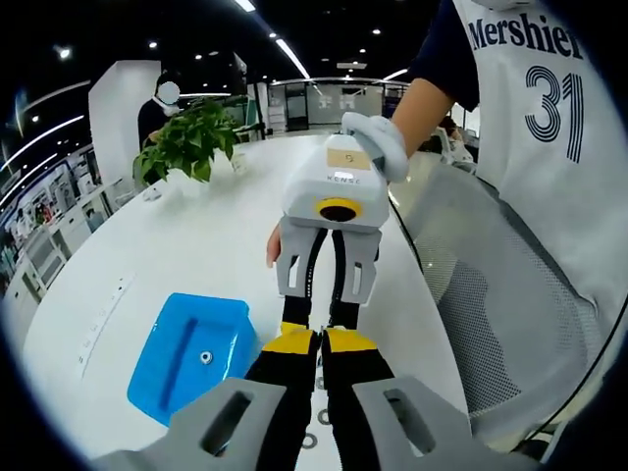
**Depth comparison between the point at (x=463, y=154) and the point at (x=173, y=384): which is farther?**
point at (x=463, y=154)

**How far from the camera would you say the point at (x=486, y=240) is? Answer in centimeters. Number only.**
24.0

**Say whether the point at (x=354, y=283) is located less than 30 cm from the camera that shot this. Return a boolean.**
True

**Find the depth of the point at (x=204, y=85). Answer in centimeters. Number only.**
361.7

**What is the distance between the camera and the point at (x=405, y=167)? Answer in centimeters. Number only.**
12.8

**From the camera, how far is the point at (x=375, y=103)? Answer in centimeters. Number only.**
533.8

